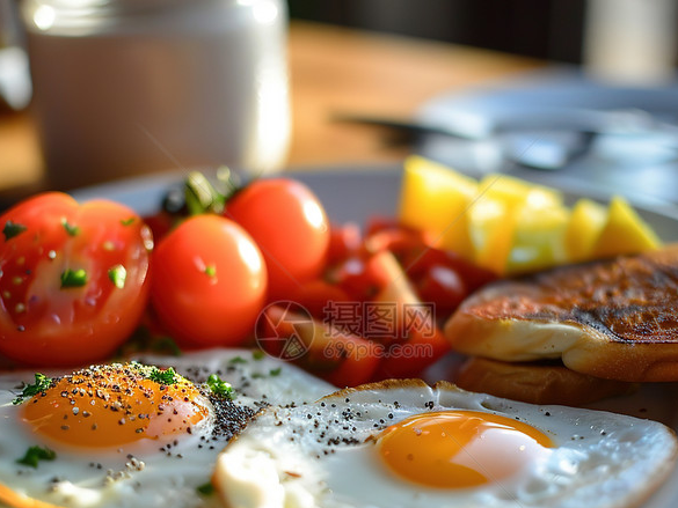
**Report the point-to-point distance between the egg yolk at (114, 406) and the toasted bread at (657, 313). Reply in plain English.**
roughly 13.7 cm

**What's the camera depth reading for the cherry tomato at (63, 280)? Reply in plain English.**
Close to 32.6 cm.

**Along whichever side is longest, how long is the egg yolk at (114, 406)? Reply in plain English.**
Somewhere around 4.2 cm.

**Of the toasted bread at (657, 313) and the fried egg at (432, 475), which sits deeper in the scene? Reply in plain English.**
The toasted bread is further away.

